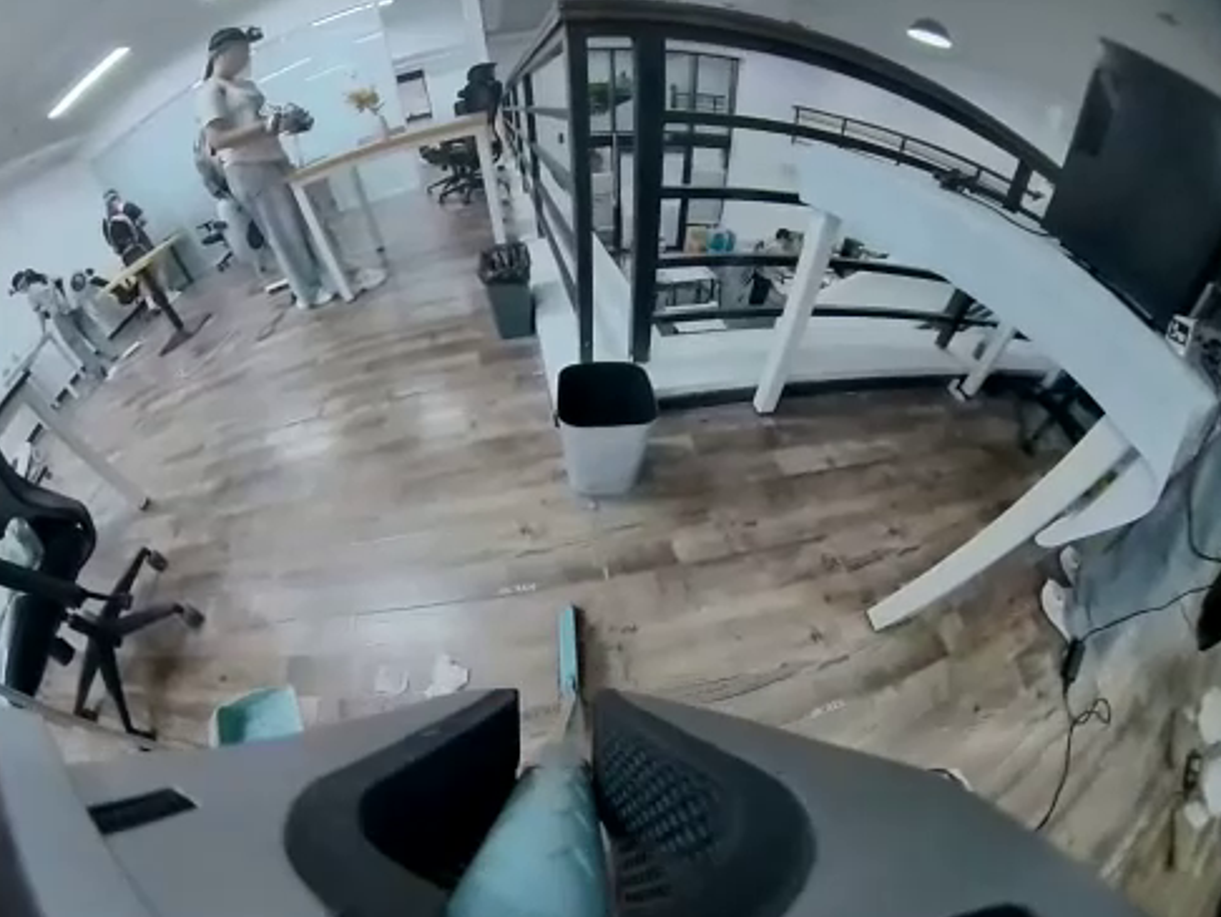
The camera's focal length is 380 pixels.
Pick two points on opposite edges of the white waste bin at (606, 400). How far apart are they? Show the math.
Physical size ≈ 18.3 cm
Edges: (561, 429), (649, 429)
Size in pixels = 649 - 561 = 88 px
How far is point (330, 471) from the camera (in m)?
1.12
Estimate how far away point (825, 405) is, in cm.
113.1
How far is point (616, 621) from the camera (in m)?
0.81
